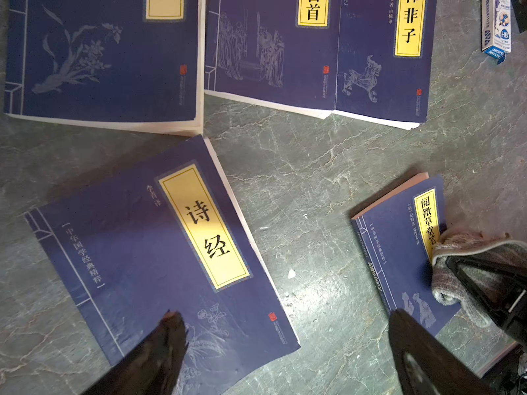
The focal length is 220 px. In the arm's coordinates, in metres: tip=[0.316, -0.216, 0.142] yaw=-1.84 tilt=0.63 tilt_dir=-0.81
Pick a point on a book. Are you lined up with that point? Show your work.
Book: pixel (397, 252)
Going straight down, the gripper lands at: (249, 271)
Offset right in the picture ~ 0.190 m
Offset up in the picture ~ -0.005 m (as if seen from straight overhead; perspective puts the point's pixel above the landing spot)
Picture right, in the arm's axes = (cos(yaw), sin(yaw)) = (cos(-1.84), sin(-1.84)) = (-0.266, -0.964)
Picture up, in the arm's axes = (-sin(yaw), cos(yaw)) = (0.964, -0.266)
Move = offset right * picture right + offset up * picture up = 0.190 * (-0.266, -0.964) + (-0.005) * (0.964, -0.266) = (-0.055, -0.182) m
Target = tip + move = (0.316, -0.216) + (-0.055, -0.182) = (0.261, -0.398) m
Length of the move = sqrt((-0.055)**2 + (-0.182)**2) = 0.190 m
Lined up (within 0.02 m)? 0.190 >= 0.02, so no
